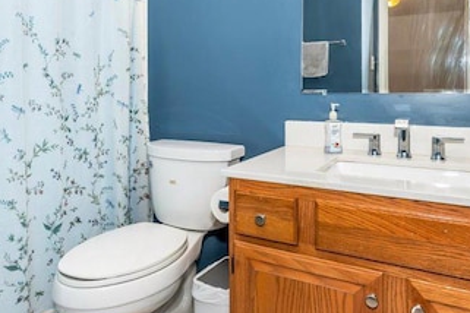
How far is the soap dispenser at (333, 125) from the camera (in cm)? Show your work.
Endpoints: (333, 102), (333, 154)
True size ≈ 18.9 cm
Apparent size = 154 − 102 = 52 px
Focal length ≈ 380 px
Depth = focal length × true size / apparent size = 380 × 18.9 / 52 = 138.1 cm
